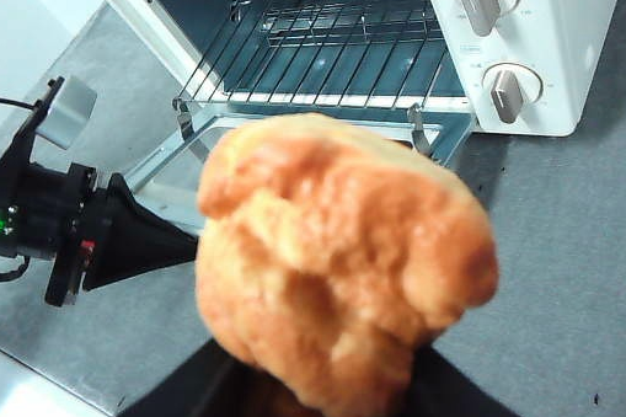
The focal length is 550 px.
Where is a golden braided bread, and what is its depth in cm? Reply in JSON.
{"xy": [340, 257], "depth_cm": 8.1}
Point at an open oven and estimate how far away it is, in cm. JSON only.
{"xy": [561, 25], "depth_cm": 31.0}
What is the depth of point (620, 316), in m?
0.32
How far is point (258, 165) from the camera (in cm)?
8.5
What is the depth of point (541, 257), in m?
0.36
